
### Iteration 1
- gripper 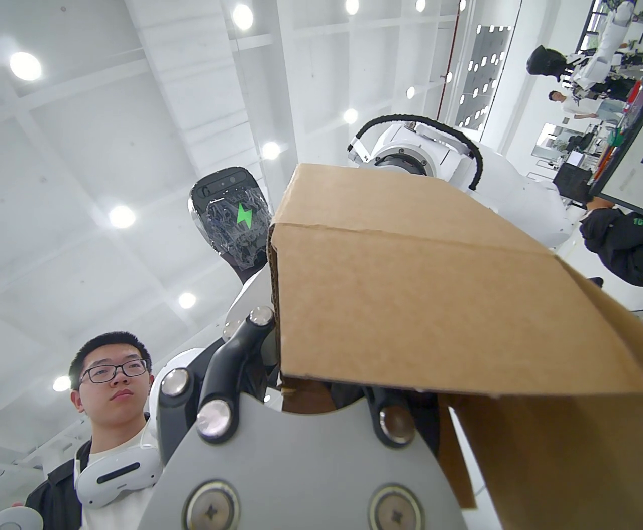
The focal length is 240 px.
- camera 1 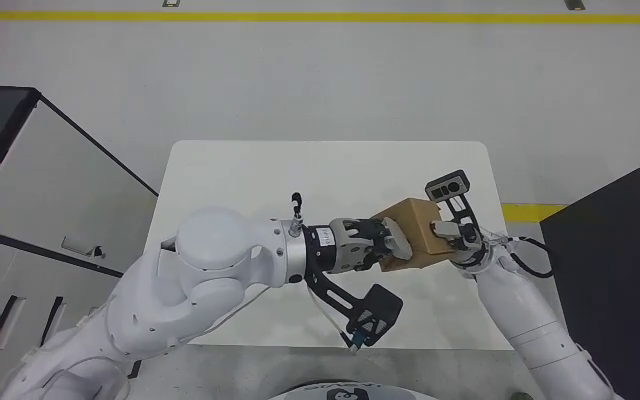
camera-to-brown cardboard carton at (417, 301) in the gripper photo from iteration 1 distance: 0.2 feet.
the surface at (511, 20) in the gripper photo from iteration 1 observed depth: 12.8 feet.

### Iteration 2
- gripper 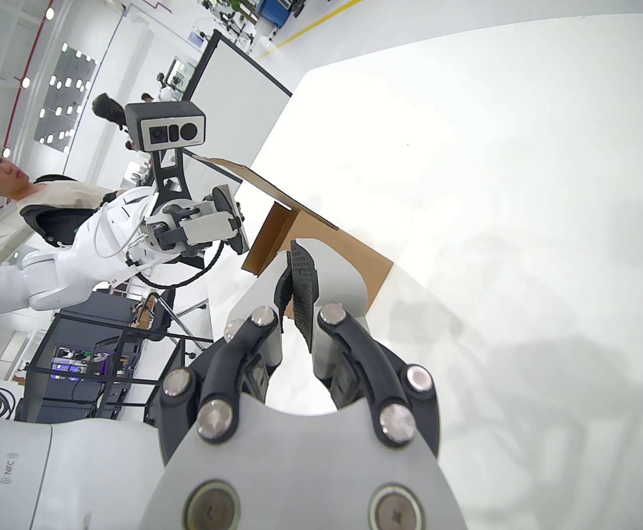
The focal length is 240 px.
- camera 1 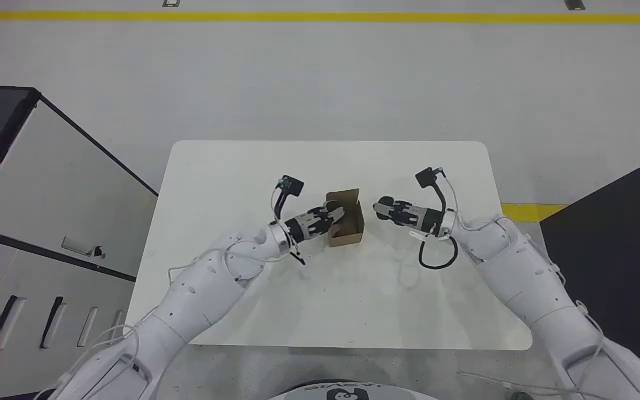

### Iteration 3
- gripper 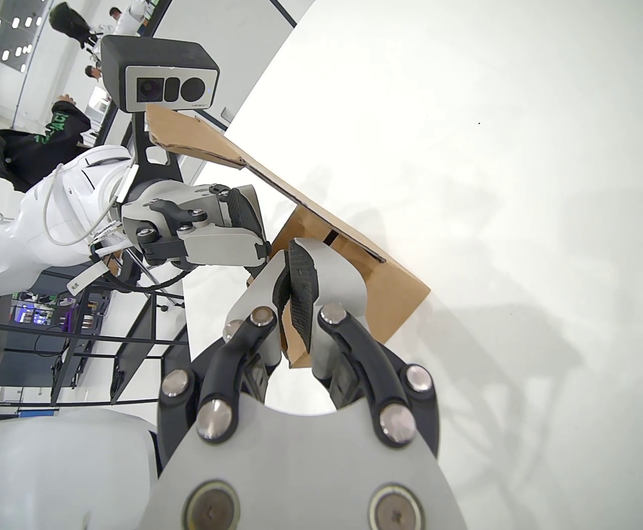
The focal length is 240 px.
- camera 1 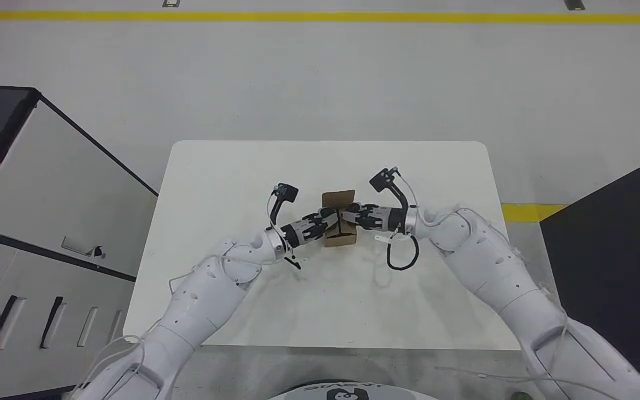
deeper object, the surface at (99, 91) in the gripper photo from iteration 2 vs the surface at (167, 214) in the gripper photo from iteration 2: The surface at (99, 91) in the gripper photo from iteration 2.
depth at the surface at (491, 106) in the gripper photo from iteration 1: 16.1 feet.
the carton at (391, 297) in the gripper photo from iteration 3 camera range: 0.5 feet.
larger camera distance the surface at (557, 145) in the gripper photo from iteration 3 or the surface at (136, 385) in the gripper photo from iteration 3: The surface at (136, 385) in the gripper photo from iteration 3.
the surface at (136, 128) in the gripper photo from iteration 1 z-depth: 10.8 feet.
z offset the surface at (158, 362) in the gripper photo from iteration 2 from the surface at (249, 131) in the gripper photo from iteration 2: 6.8 feet.
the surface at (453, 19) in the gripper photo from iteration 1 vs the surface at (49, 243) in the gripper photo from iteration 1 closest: The surface at (49, 243) in the gripper photo from iteration 1.
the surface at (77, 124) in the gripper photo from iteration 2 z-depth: 14.3 feet.
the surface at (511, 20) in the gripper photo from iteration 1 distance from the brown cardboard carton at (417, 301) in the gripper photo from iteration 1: 23.0 feet.
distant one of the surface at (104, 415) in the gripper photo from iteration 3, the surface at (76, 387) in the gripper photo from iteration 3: The surface at (76, 387) in the gripper photo from iteration 3.
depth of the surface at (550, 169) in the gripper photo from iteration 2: 0.5 feet.
